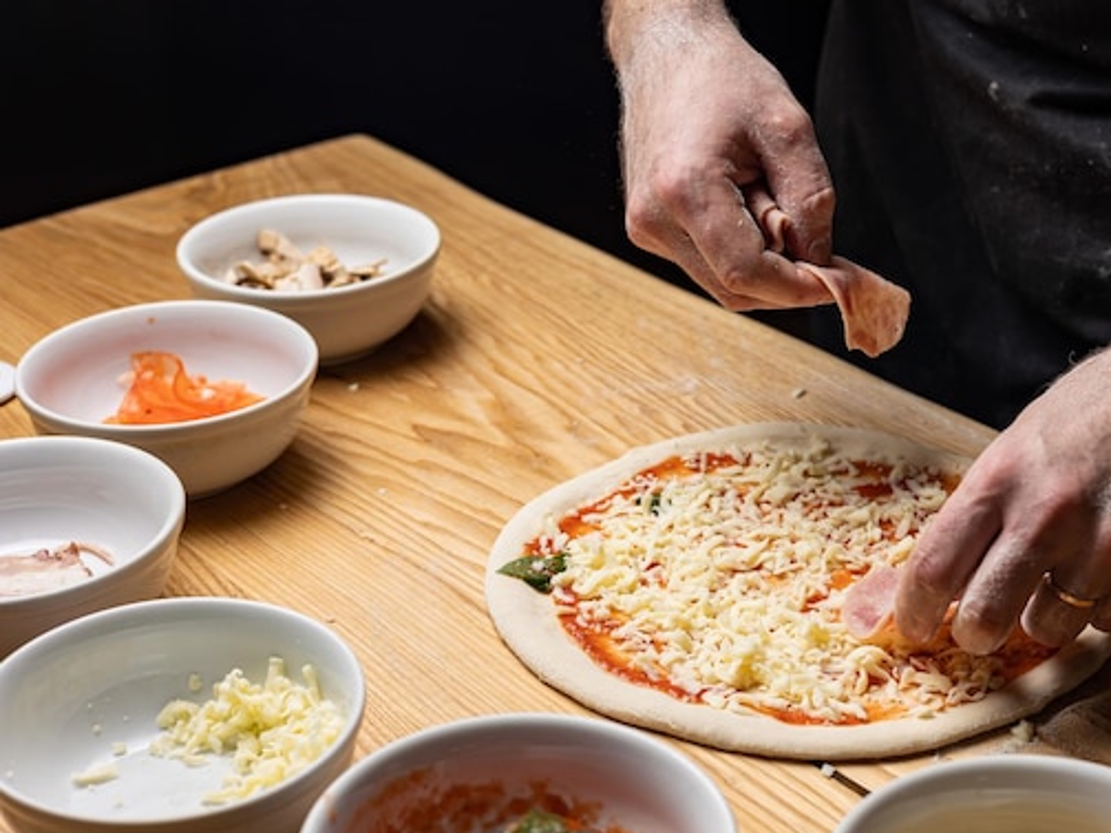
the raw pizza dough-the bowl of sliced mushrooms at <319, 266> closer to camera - the raw pizza dough
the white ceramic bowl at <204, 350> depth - 4 feet
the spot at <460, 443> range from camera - 4 feet
